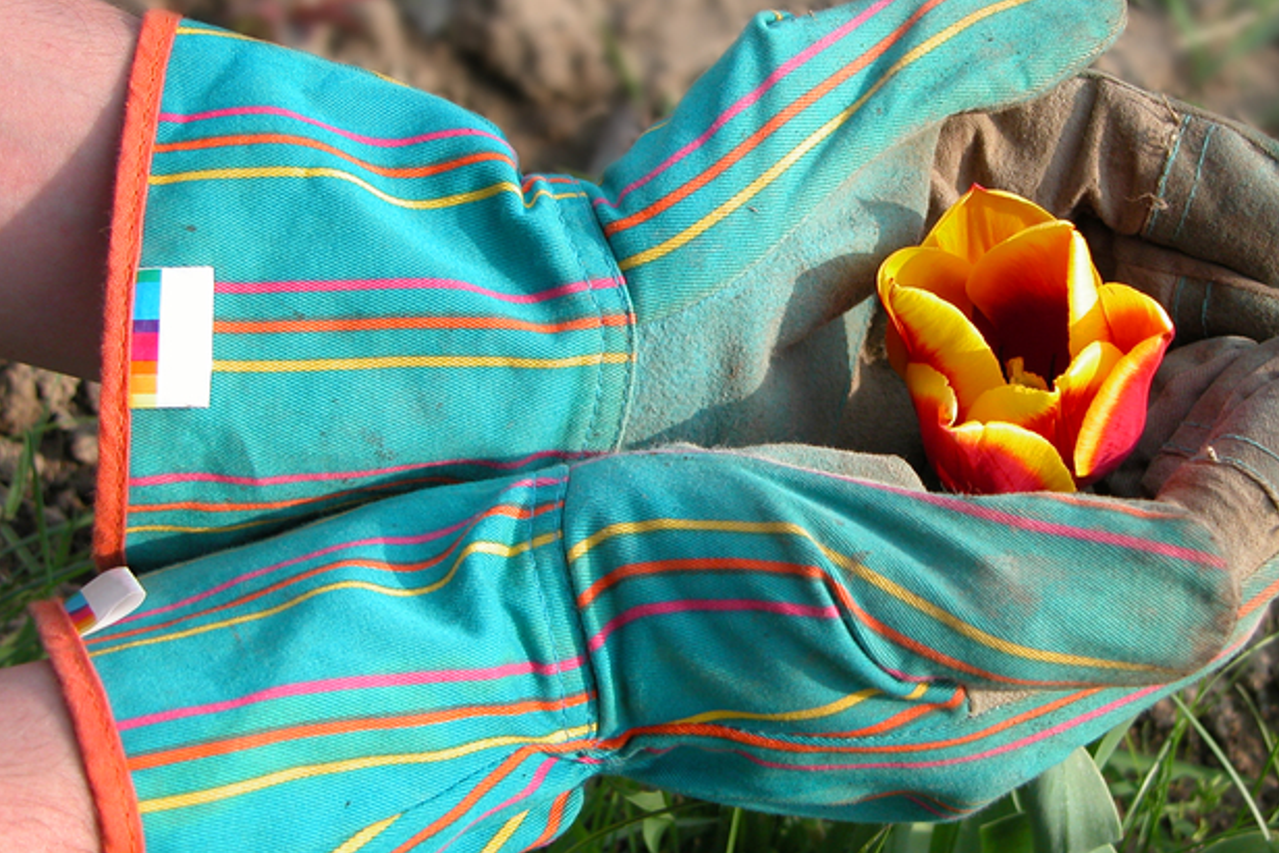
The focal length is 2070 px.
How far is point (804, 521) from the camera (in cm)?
38.4
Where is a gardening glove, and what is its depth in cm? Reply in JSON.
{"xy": [646, 274], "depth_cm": 42.0}
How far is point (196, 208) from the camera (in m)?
0.405
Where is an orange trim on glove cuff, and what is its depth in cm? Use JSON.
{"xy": [123, 281], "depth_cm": 39.7}
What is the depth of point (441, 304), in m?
0.409
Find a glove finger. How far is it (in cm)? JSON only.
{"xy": [837, 125], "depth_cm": 43.1}
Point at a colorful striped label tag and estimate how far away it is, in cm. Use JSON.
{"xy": [173, 337], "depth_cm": 39.7}
